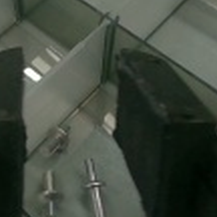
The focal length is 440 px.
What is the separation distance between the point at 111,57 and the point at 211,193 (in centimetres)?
9.4

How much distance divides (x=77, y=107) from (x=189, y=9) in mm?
72

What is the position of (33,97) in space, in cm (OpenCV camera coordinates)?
(-2.3, -0.3, 13.2)

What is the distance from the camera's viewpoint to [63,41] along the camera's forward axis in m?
0.180

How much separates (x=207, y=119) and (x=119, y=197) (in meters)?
0.088

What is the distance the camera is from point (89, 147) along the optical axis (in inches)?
6.60

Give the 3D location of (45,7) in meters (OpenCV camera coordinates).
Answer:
(-0.025, -0.040, 0.169)

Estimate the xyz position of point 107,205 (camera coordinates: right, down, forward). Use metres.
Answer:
(-0.001, 0.034, 0.159)

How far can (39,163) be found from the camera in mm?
162

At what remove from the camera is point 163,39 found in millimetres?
192

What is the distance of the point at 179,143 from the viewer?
78 millimetres

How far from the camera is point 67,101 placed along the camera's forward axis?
0.158 m

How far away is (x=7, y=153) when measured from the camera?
74 mm

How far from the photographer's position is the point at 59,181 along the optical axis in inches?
6.31

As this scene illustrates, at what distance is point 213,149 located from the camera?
7.7cm

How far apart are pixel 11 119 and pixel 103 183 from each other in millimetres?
91
